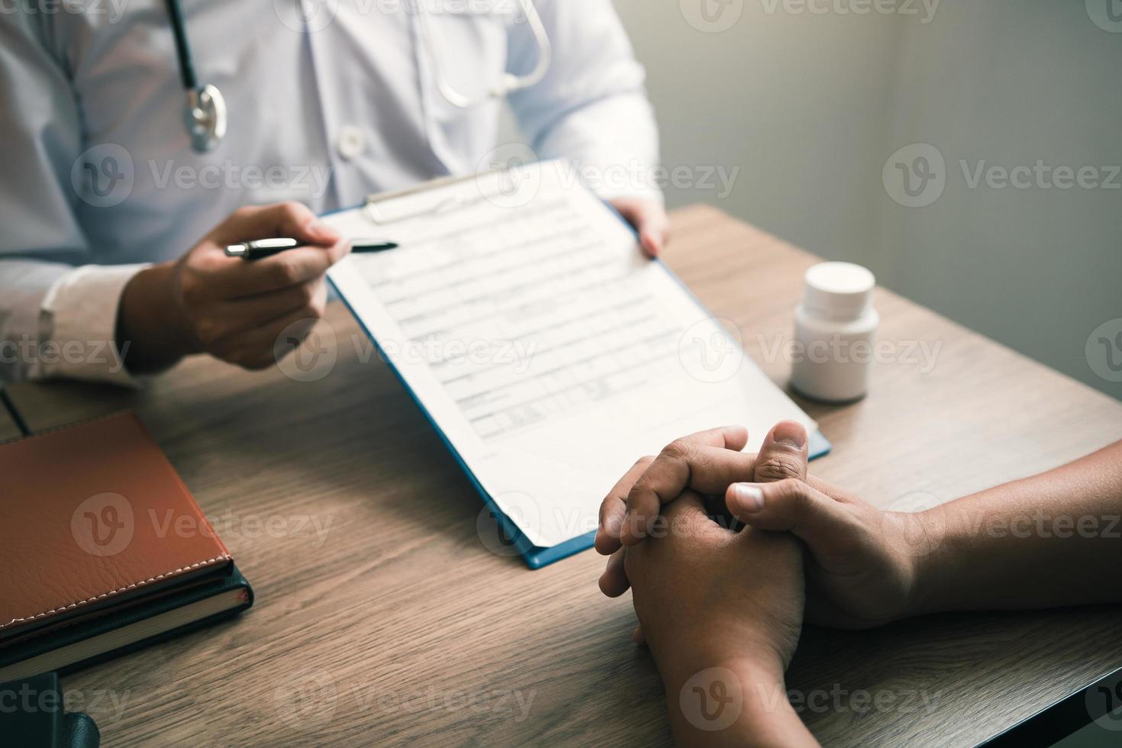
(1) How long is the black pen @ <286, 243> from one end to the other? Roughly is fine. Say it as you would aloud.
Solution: twelve centimetres
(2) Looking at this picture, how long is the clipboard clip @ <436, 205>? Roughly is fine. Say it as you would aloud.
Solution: eleven centimetres
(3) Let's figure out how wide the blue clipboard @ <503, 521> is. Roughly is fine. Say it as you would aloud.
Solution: twenty-three centimetres
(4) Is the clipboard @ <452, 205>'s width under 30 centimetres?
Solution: yes
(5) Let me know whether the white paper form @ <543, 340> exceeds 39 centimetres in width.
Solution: no
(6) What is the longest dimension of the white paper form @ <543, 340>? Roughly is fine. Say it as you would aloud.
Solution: thirty-five centimetres
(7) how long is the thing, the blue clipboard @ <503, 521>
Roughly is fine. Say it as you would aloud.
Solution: thirty-three centimetres
